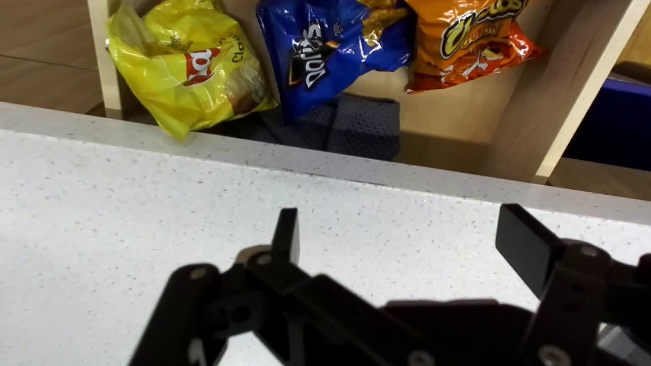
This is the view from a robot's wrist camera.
How far away from the viewer does the white counter at (153,214) sit?
(A) 88.8 centimetres
(B) 26.2 centimetres
(C) 14.2 centimetres
(D) 48.2 centimetres
(B) 26.2 centimetres
which one is more distant the dark grey cloth at (361,124) or the yellow snack bag at (188,66)
(A) the yellow snack bag
(B) the dark grey cloth
(B) the dark grey cloth
What's the distance between the yellow snack bag at (188,66) and the white counter at (153,214)?
(A) 10.7 centimetres
(B) 16.5 centimetres
(A) 10.7 centimetres
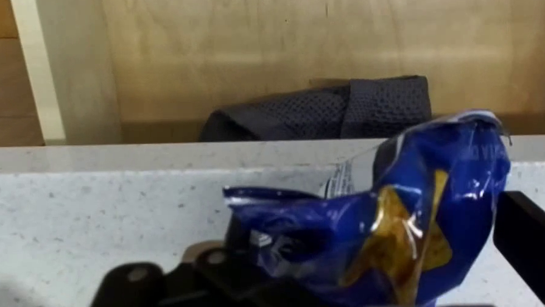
How far away from the viewer does the spot at pixel (256,277) sit?
(A) 4.7 centimetres
(B) 10.3 centimetres
(B) 10.3 centimetres
which one is more distant the blue bag at (463,190) or the spot at pixel (370,117)
(A) the spot at pixel (370,117)
(B) the blue bag at (463,190)
(A) the spot at pixel (370,117)
What's the distance between the spot at pixel (249,172) and the spot at pixel (263,276)?
(A) 3.6 centimetres
(B) 9.9 centimetres
(C) 6.0 centimetres
(B) 9.9 centimetres
